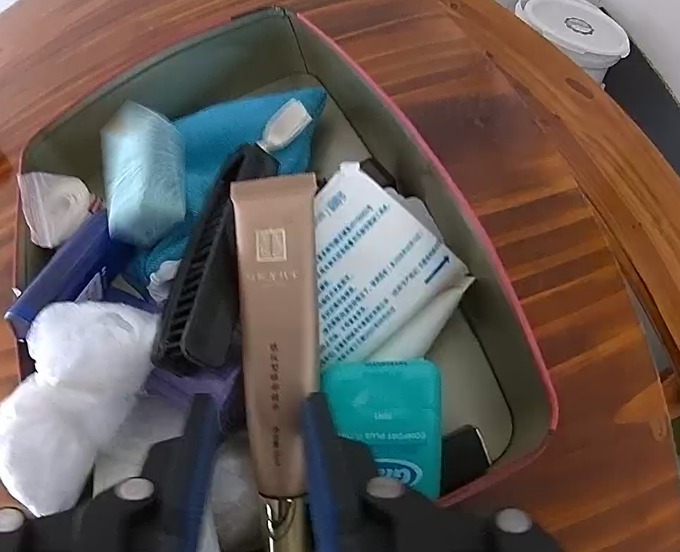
I'd like the distance from the camera to the surface at (409,270). (Unit: inches) Return JSON.
=> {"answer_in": 5.7}
Need the farther of the surface at (355,21) and the surface at (540,369) from the camera. Return JSON.
=> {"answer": "surface at (355,21)"}
Quick one: the surface at (98,279) or the surface at (394,527), which is farther out from the camera? Return JSON.
=> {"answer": "surface at (98,279)"}
Which is at less depth: the surface at (441,72) or the surface at (609,299)? Return JSON.
=> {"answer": "surface at (609,299)"}
